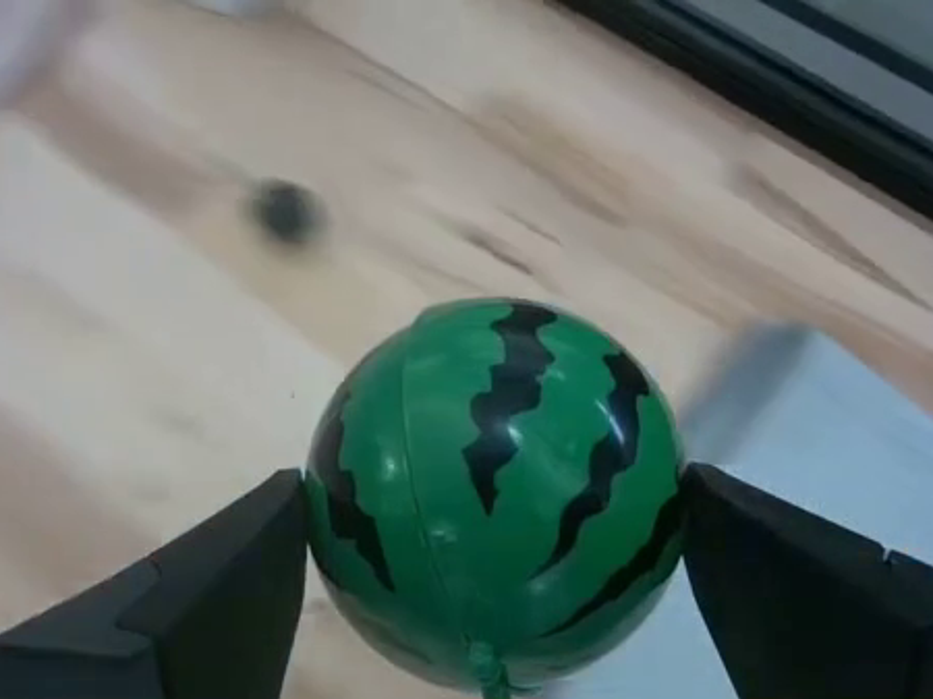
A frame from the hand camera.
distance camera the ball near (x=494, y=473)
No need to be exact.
3 inches

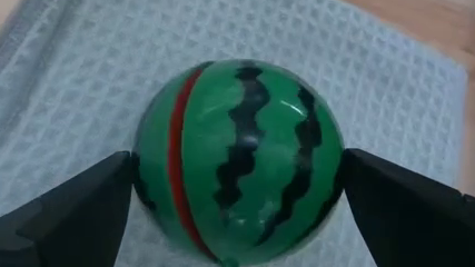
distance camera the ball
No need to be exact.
3 inches

